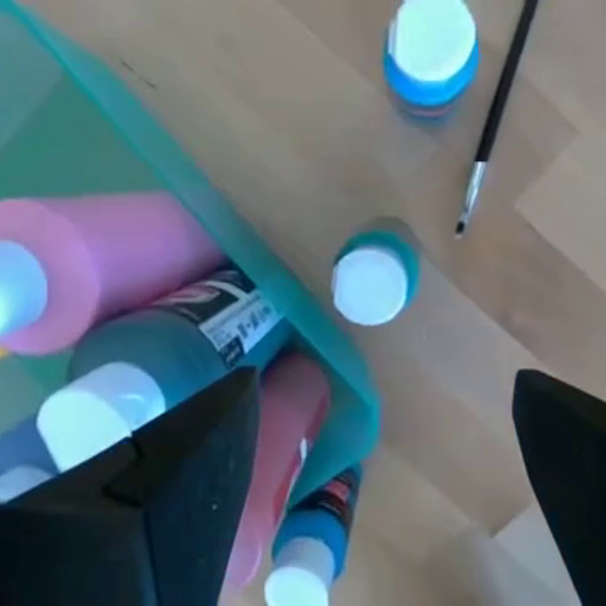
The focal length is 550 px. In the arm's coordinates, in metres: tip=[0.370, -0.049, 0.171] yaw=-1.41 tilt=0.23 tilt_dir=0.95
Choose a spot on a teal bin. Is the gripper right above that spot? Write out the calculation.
Teal bin: at (12, 118)
Spot straight below the gripper: (411, 306)
Error right in the picture ≈ -0.222 m
Error up in the picture ≈ 0.079 m
Picture right, in the arm's axes = (cos(yaw), sin(yaw)) = (cos(-1.41), sin(-1.41)) = (0.160, -0.987)
Picture up, in the arm's axes = (-sin(yaw), cos(yaw)) = (0.987, 0.160)
Move = error right × picture right + error up × picture up = -0.222 × (0.160, -0.987) + 0.079 × (0.987, 0.160) = (0.042, 0.232) m
Target = tip + move = (0.370, -0.049) + (0.042, 0.232) = (0.412, 0.183) m
Distance to move = √(0.042² + 0.232²) = 0.236 m
Lined up (within 0.02 m)? 0.236 ≥ 0.02, so no
